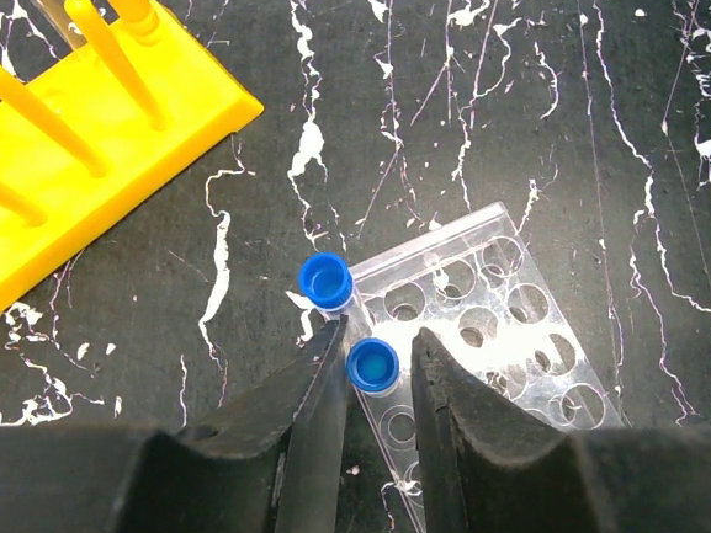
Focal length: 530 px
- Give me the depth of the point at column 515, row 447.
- 66 millimetres
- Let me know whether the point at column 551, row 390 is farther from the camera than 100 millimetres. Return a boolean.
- true
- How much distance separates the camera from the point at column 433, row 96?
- 242 millimetres
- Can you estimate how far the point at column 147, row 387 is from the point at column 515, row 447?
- 186 millimetres
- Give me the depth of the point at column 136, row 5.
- 229 millimetres
